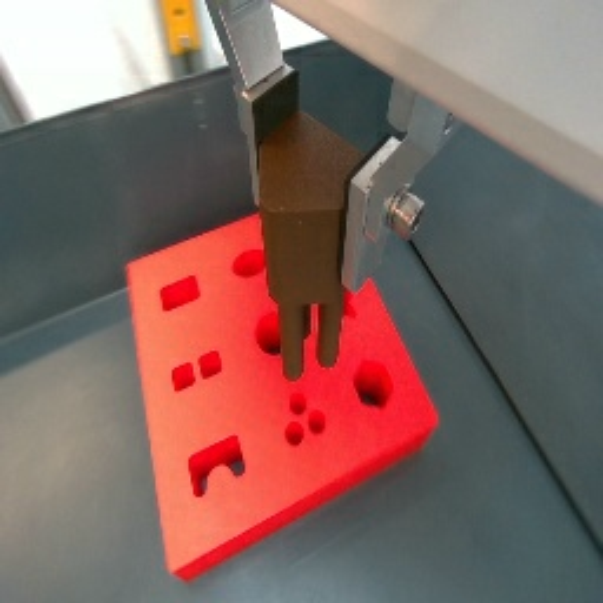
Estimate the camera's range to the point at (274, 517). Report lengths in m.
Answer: 0.279
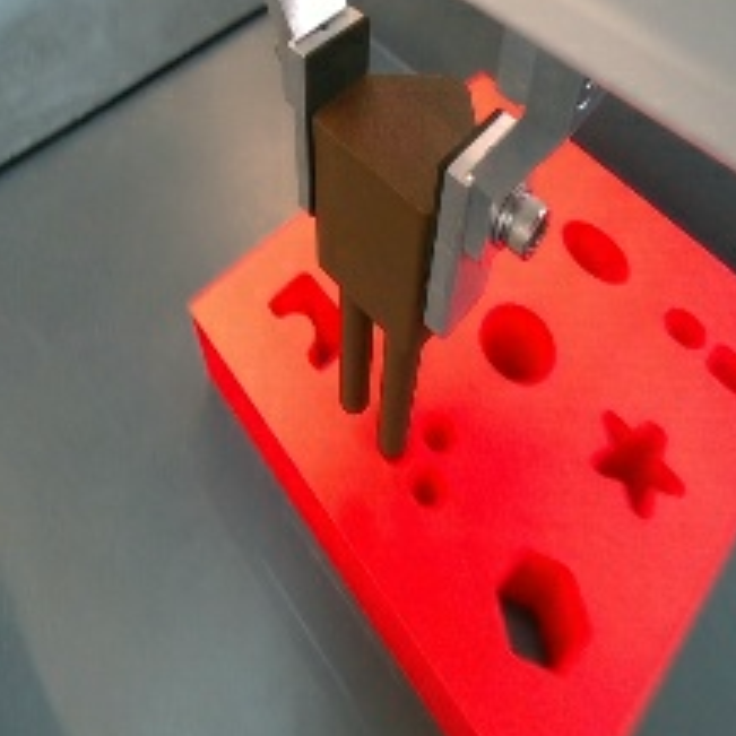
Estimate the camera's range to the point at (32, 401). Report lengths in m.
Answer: 0.293
